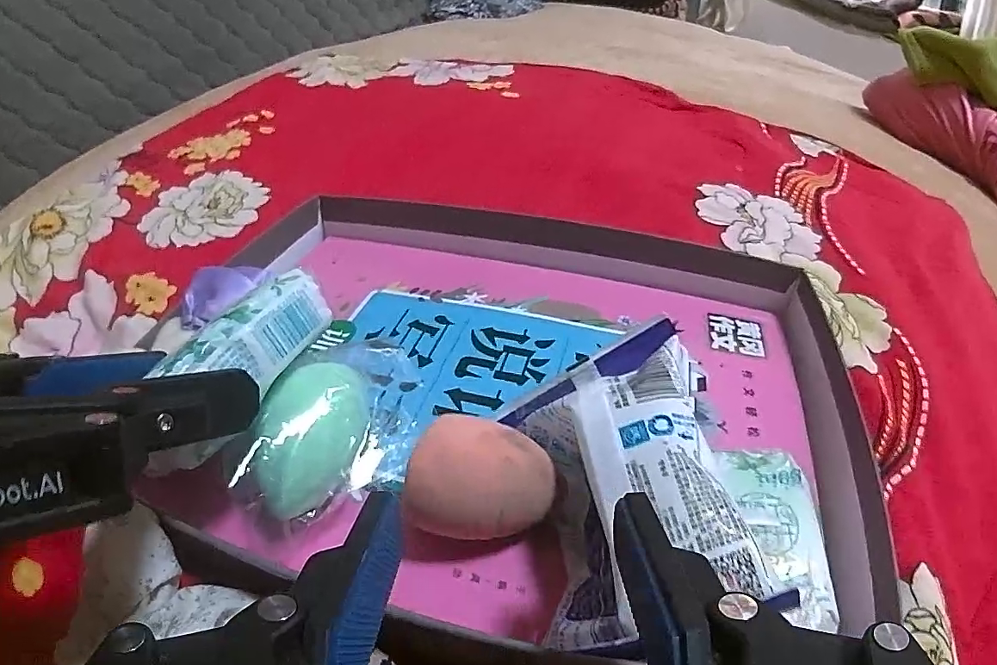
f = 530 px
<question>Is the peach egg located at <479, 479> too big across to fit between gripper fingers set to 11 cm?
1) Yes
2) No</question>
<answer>2)</answer>
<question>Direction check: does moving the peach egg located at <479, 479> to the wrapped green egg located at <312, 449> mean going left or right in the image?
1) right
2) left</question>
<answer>2)</answer>
